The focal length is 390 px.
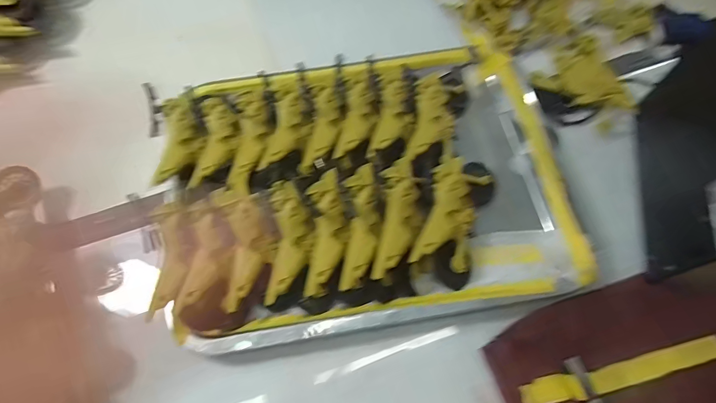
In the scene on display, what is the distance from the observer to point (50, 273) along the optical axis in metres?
0.341

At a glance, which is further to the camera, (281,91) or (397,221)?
(281,91)

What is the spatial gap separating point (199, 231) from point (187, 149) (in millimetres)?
89

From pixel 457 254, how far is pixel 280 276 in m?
0.144

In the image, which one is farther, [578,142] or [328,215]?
[578,142]

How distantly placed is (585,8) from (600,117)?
0.505 ft

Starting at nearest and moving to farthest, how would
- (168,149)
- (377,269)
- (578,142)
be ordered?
(377,269) → (168,149) → (578,142)

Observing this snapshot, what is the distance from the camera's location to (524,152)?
0.378m

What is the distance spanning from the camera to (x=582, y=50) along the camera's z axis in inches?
16.83

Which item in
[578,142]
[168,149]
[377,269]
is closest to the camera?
[377,269]

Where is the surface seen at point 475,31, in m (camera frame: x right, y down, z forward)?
(0.133, -0.191, 0.444)

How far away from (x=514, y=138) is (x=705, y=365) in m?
0.233

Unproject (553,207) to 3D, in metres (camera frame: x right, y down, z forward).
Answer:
(0.175, 0.005, 0.351)

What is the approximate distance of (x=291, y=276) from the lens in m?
0.303

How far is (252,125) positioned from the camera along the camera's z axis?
36.0 cm

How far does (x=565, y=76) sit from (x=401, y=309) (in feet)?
0.986

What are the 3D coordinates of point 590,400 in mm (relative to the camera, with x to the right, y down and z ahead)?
(168, 144, 284)

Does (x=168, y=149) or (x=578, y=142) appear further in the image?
(x=578, y=142)

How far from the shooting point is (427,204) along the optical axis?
33.1 centimetres

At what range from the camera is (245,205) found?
12.11 inches

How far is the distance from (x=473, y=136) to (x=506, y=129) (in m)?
0.033

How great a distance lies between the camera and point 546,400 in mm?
289

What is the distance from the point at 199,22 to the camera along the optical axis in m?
0.501
